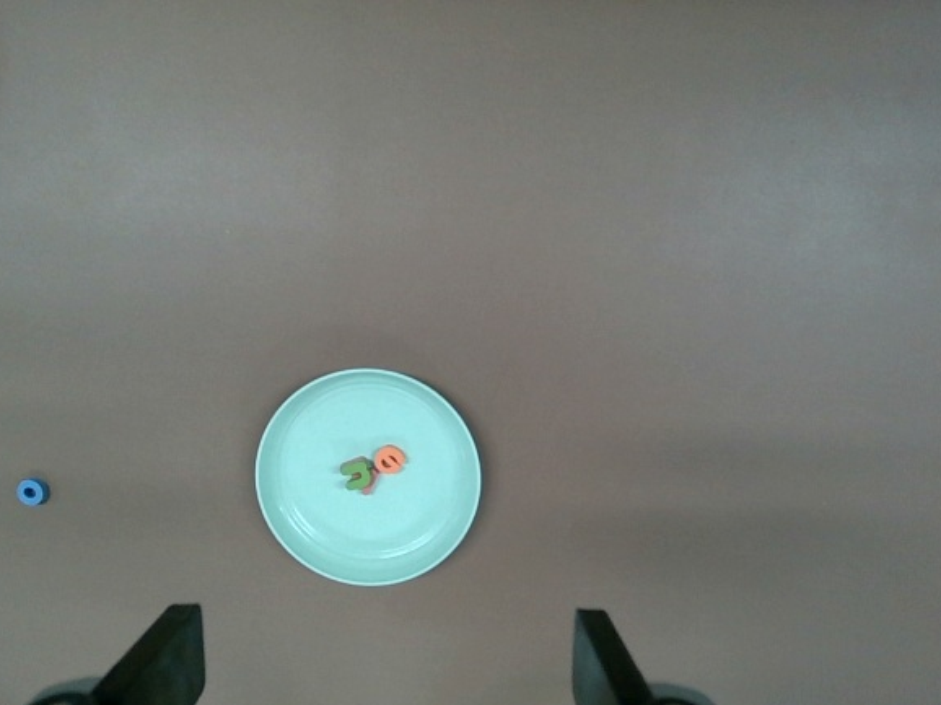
Input: Is the mint-green plate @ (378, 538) positioned less than 1 m from the arm's fingertips?
a) No
b) Yes
Output: b) Yes
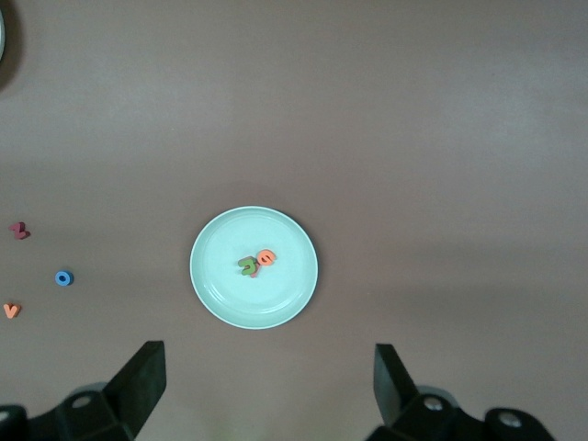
Input: Is the blue plate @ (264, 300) positioned less than 0.32 m from the arm's fingertips?
a) Yes
b) No
Output: b) No
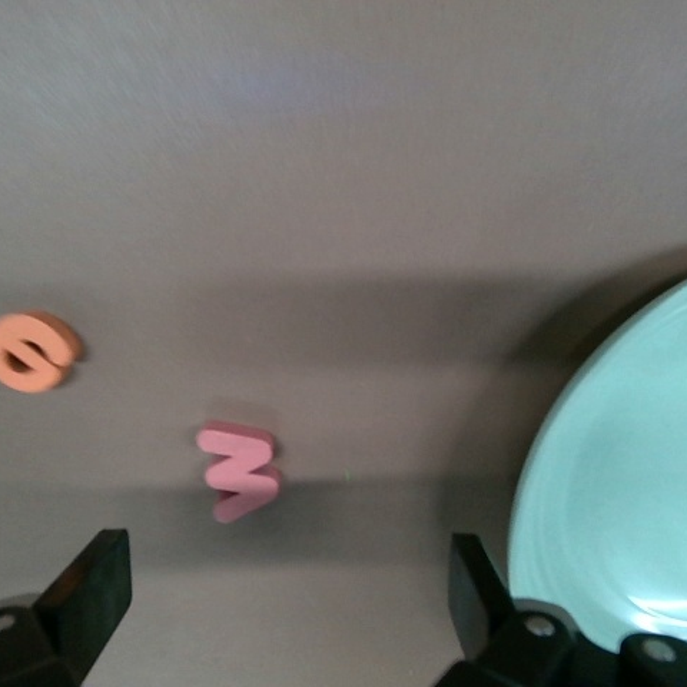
Input: Is the mint-green plate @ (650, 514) positioned less than 0.065 m from the arm's fingertips?
a) No
b) Yes
Output: a) No
